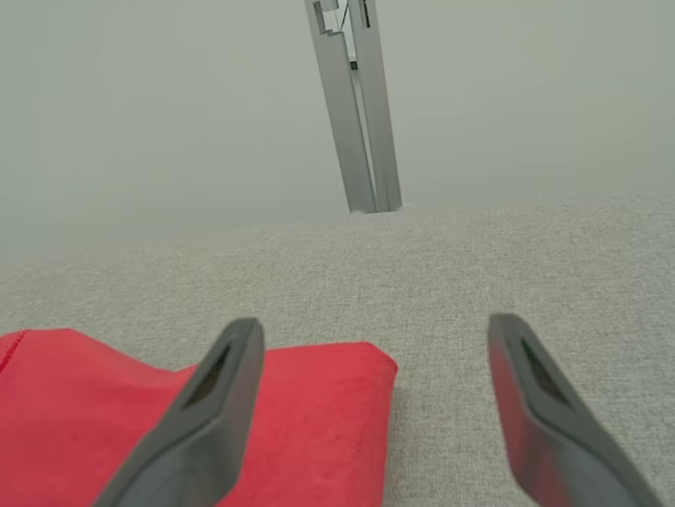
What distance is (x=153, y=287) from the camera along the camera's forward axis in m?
0.40

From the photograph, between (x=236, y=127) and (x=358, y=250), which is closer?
(x=358, y=250)

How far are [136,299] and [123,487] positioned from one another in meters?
0.33

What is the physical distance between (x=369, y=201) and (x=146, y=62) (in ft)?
1.11

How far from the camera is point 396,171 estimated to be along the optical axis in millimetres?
743

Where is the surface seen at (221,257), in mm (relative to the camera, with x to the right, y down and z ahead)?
(-85, 4, 424)

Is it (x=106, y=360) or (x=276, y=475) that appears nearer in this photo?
(x=276, y=475)

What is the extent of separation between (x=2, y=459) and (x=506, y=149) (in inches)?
24.63

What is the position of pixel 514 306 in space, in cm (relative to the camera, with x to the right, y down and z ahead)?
(9.6, 2.9, 29.8)

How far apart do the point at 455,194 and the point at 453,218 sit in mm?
329

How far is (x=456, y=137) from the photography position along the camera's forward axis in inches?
27.76

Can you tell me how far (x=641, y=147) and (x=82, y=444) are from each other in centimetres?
67.5

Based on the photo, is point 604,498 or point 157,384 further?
point 157,384

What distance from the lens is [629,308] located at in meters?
0.28

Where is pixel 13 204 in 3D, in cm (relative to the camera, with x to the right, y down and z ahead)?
(-50.4, -7.5, 89.2)

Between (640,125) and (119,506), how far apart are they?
0.72m

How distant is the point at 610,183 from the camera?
0.69m

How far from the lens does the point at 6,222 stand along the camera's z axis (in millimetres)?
911

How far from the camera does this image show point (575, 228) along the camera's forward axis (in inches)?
14.49

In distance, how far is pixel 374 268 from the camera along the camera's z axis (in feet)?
1.19

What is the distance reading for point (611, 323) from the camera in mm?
271

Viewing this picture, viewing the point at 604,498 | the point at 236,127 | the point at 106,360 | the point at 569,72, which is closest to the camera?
the point at 604,498

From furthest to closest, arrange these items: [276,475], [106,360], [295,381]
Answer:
[106,360]
[295,381]
[276,475]
